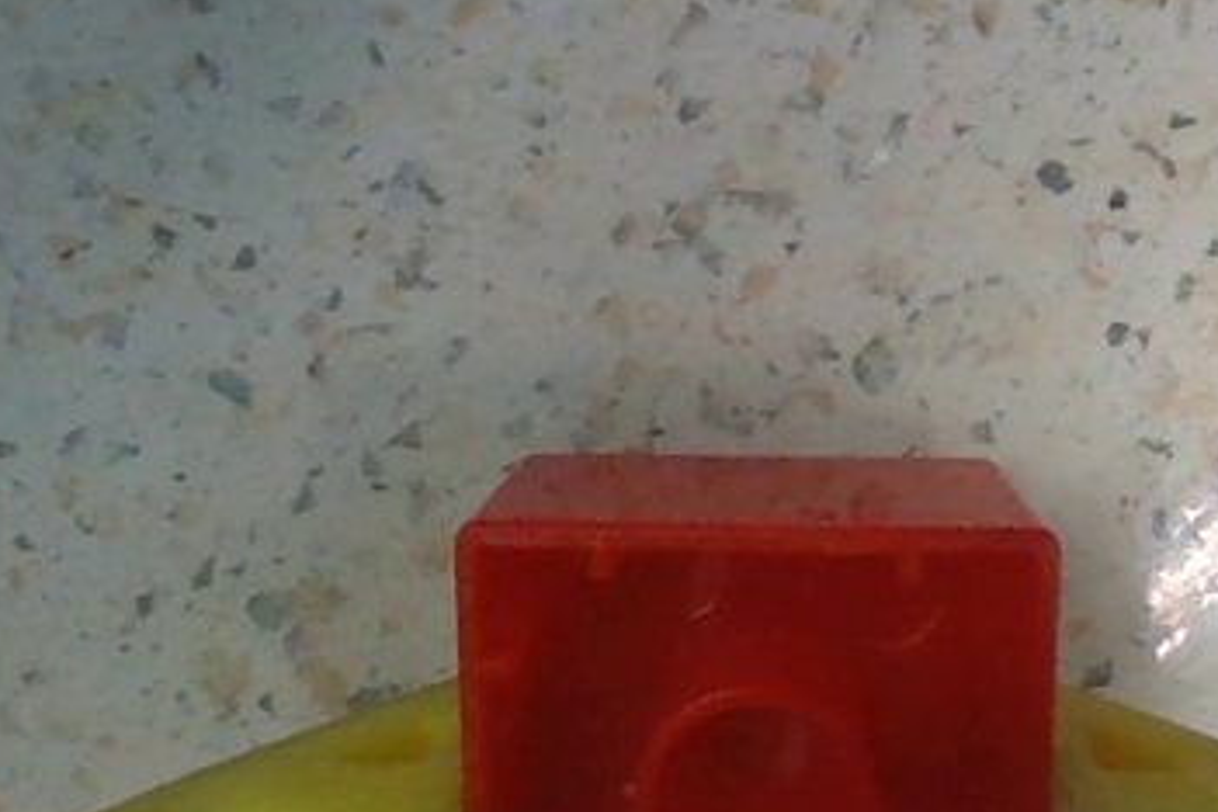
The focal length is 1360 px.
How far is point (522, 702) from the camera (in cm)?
7.3
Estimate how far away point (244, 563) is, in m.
0.094
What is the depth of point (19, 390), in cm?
9.3
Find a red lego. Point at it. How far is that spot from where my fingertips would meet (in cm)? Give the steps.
Where the fingertips would meet: at (753, 761), depth ~ 9.3 cm
Red lego: at (754, 681), depth ~ 7.1 cm
Ahead = object depth - fingertip depth = 7.1 - 9.3 = -2.2 cm
Right of the fingertips ~ 0.0 cm
Down from the fingertips ~ -1.2 cm
Straight-line distance = sqrt(ahead**2 + right**2 + down**2) = sqrt((-2.2)**2 + 0.0**2 + (-1.2)**2) = 2.5 cm
